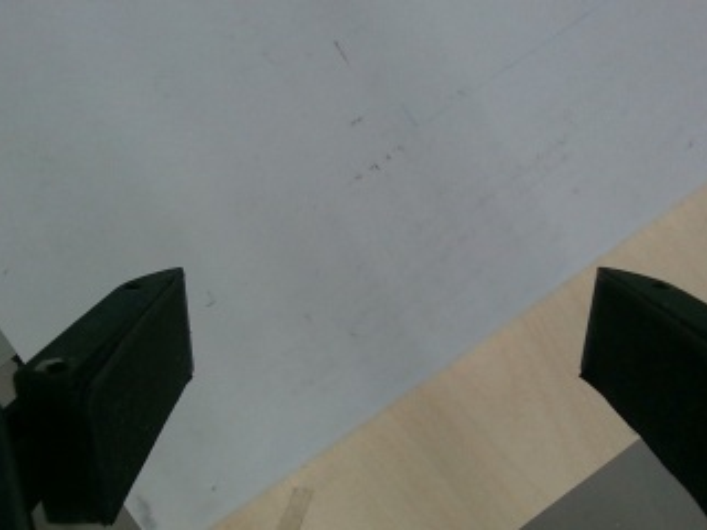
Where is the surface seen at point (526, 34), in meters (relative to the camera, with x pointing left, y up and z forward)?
(-0.100, 0.134, 0.279)

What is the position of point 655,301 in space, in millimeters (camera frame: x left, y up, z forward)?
(-49, -6, 80)

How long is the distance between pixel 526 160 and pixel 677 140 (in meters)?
0.10

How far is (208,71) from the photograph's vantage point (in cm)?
25.8

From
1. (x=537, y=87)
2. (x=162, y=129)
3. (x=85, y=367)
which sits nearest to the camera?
(x=85, y=367)

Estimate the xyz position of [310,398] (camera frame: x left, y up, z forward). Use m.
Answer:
(0.024, -0.073, 0.263)

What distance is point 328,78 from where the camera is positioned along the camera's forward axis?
0.870ft

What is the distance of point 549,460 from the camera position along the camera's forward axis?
294 millimetres

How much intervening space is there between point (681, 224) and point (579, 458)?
0.16 meters

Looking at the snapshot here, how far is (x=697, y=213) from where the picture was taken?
1.005 feet

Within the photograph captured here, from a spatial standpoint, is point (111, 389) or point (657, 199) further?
point (657, 199)

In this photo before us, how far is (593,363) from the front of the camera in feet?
0.32

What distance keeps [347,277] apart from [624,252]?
0.17m

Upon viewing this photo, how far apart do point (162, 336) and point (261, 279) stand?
0.18 meters

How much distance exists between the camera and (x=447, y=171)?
0.27 metres

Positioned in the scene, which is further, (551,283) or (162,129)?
(551,283)

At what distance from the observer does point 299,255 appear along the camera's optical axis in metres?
0.26

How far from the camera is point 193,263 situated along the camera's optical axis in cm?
25.7

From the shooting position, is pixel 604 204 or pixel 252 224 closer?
pixel 252 224

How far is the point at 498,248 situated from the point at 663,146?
0.394 ft

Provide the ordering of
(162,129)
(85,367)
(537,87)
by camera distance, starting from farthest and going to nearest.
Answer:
1. (537,87)
2. (162,129)
3. (85,367)

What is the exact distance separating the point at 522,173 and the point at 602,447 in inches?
6.92

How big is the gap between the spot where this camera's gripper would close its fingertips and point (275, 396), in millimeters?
169

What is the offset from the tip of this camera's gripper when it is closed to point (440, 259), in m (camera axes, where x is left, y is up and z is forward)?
(-0.043, 0.010, 0.159)

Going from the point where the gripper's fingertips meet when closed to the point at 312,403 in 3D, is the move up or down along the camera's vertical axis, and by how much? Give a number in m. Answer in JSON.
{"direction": "down", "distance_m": 0.069}

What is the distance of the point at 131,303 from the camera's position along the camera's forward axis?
7.9 cm

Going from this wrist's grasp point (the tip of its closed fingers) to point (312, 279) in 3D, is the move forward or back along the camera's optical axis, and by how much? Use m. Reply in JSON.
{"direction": "forward", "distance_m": 0.151}
